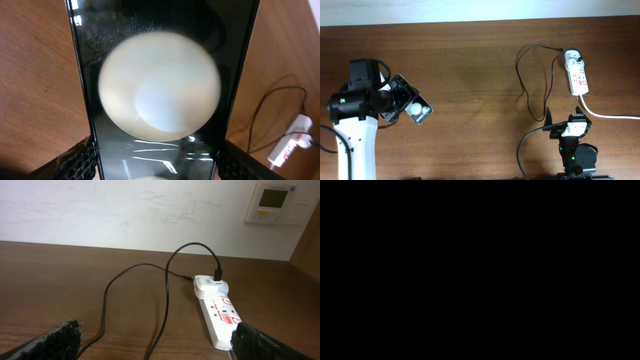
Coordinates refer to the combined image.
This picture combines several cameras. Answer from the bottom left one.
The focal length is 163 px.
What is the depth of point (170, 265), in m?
0.533
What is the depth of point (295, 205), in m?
0.550
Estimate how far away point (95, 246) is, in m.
0.614
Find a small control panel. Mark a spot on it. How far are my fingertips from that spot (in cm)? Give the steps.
Where the fingertips would meet: at (158, 329), depth: about 9.5 cm
Small control panel: at (272, 202), depth: about 54.1 cm
Forward = object depth - fingertip depth = 54.1 - 9.5 = 44.6 cm
Right of the fingertips: about 38.4 cm
Down from the fingertips: about -26.0 cm
Straight-line distance = sqrt(forward^2 + right^2 + down^2) = sqrt(44.6^2 + 38.4^2 + (-26.0)^2) = 64.3 cm
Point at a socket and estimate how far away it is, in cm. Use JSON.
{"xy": [220, 312], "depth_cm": 32.3}
